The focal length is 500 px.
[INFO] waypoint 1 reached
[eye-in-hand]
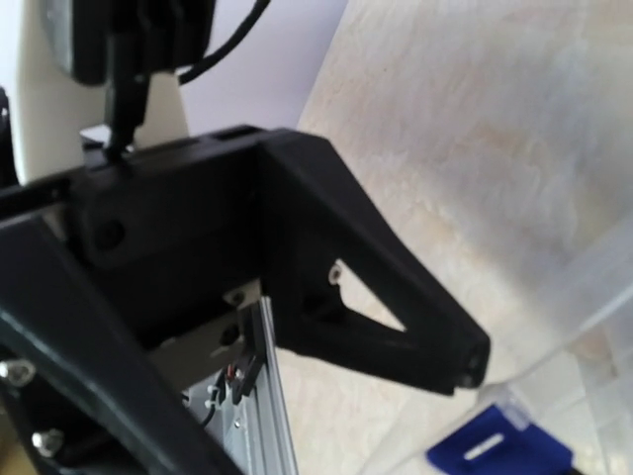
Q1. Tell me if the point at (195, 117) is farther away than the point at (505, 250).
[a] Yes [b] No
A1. [a] Yes

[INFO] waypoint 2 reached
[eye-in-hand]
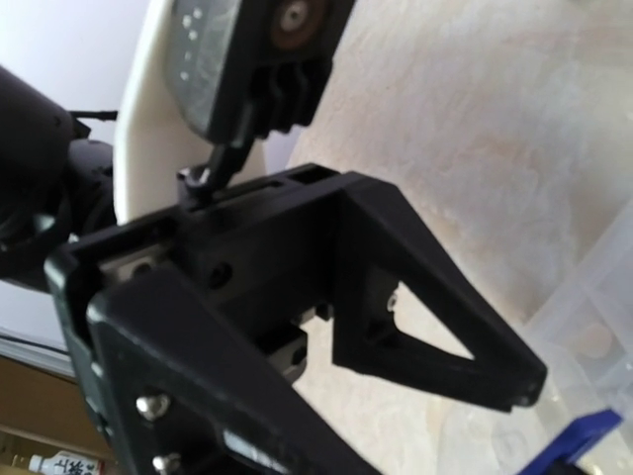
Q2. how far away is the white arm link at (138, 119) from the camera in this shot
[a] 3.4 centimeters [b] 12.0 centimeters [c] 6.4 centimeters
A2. [b] 12.0 centimeters

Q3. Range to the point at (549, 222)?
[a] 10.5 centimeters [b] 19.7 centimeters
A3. [b] 19.7 centimeters

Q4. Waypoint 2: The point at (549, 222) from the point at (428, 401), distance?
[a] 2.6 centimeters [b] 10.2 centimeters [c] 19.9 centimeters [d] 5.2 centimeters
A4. [b] 10.2 centimeters

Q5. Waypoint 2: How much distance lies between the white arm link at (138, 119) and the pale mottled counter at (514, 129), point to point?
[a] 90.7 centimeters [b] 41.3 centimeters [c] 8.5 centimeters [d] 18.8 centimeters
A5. [d] 18.8 centimeters

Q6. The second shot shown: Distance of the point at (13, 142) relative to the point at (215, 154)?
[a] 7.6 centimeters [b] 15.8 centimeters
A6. [a] 7.6 centimeters

